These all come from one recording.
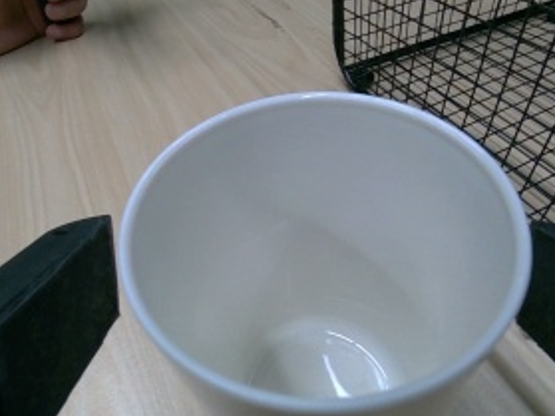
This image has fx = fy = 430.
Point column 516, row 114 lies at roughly 25.9 cm from the camera.
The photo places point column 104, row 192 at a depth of 23.7 cm.
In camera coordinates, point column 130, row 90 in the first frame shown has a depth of 30.8 cm.
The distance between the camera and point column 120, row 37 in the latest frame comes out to 37.1 cm.
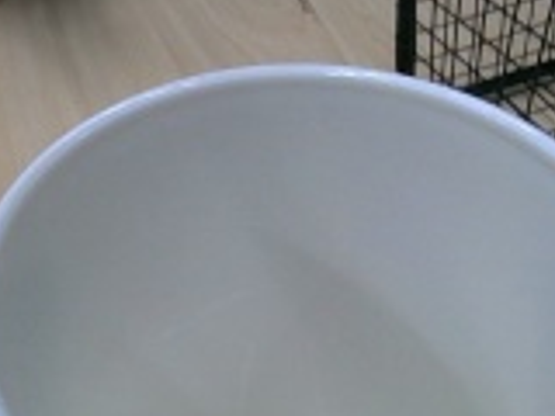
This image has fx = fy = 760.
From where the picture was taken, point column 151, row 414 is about 11.1 cm away.
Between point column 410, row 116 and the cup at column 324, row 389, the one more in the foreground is point column 410, row 116.
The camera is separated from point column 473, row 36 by 35.8 cm.
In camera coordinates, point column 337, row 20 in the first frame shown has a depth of 26.7 cm.
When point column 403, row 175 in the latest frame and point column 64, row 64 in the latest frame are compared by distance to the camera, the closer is point column 403, row 175 in the latest frame.
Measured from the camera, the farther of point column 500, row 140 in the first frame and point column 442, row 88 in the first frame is point column 442, row 88 in the first frame.
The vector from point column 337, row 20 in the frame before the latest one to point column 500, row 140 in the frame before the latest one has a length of 12.0 cm.
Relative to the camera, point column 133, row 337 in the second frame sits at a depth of 10.1 cm.
